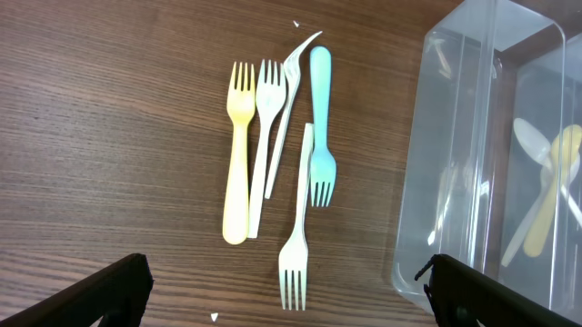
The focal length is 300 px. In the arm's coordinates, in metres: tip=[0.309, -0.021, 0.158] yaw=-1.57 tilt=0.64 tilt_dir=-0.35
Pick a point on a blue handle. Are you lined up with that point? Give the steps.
Blue handle: at (320, 59)
Spot straight below the gripper: (243, 228)
Offset right in the image ≈ 0.071 m
Offset up in the image ≈ 0.163 m
Image right, in the arm's axes = (cos(yaw), sin(yaw)) = (cos(-1.57), sin(-1.57)) = (0.001, -1.000)
Image up, in the arm's axes = (-sin(yaw), cos(yaw)) = (1.000, 0.001)
Move = offset right × image right + offset up × image up = 0.071 × (0.001, -1.000) + 0.163 × (1.000, 0.001) = (0.163, -0.071) m
Goal = tip + move = (0.309, -0.021) + (0.163, -0.071) = (0.472, -0.092) m
Distance to move = √(0.163² + (-0.071)²) = 0.178 m
Lined up (within 0.02 m)? 0.178 ≥ 0.02, so no
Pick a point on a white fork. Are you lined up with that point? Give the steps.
White fork: at (294, 251)
Spot straight below the gripper: (243, 228)
Offset right in the image ≈ 0.046 m
Offset up in the image ≈ -0.020 m
Image right, in the arm's axes = (cos(yaw), sin(yaw)) = (cos(-1.57), sin(-1.57)) = (0.001, -1.000)
Image up, in the arm's axes = (-sin(yaw), cos(yaw)) = (1.000, 0.001)
Move = offset right × image right + offset up × image up = 0.046 × (0.001, -1.000) + (-0.020) × (1.000, 0.001) = (-0.020, -0.046) m
Goal = tip + move = (0.309, -0.021) + (-0.020, -0.046) = (0.289, -0.067) m
Distance to move = √((-0.020)² + (-0.046)²) = 0.050 m
Lined up (within 0.02 m)? 0.050 ≥ 0.02, so no
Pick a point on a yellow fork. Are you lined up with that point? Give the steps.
Yellow fork: at (241, 94)
Spot straight below the gripper: (243, 228)
Offset right in the image ≈ -0.005 m
Offset up in the image ≈ 0.120 m
Image right, in the arm's axes = (cos(yaw), sin(yaw)) = (cos(-1.57), sin(-1.57)) = (0.001, -1.000)
Image up, in the arm's axes = (-sin(yaw), cos(yaw)) = (1.000, 0.001)
Move = offset right × image right + offset up × image up = -0.005 × (0.001, -1.000) + 0.120 × (1.000, 0.001) = (0.120, 0.005) m
Goal = tip + move = (0.309, -0.021) + (0.120, 0.005) = (0.429, -0.016) m
Distance to move = √(0.120² + 0.005²) = 0.120 m
Lined up (within 0.02 m)? 0.120 ≥ 0.02, so no
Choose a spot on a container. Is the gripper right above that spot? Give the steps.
Container: at (500, 76)
Spot straight below the gripper: (243, 228)
Offset right in the image ≈ 0.307 m
Offset up in the image ≈ 0.177 m
Image right, in the arm's axes = (cos(yaw), sin(yaw)) = (cos(-1.57), sin(-1.57)) = (0.001, -1.000)
Image up, in the arm's axes = (-sin(yaw), cos(yaw)) = (1.000, 0.001)
Move = offset right × image right + offset up × image up = 0.307 × (0.001, -1.000) + 0.177 × (1.000, 0.001) = (0.177, -0.307) m
Goal = tip + move = (0.309, -0.021) + (0.177, -0.307) = (0.486, -0.328) m
Distance to move = √(0.177² + (-0.307)²) = 0.354 m
Lined up (within 0.02 m)? 0.354 ≥ 0.02, so no
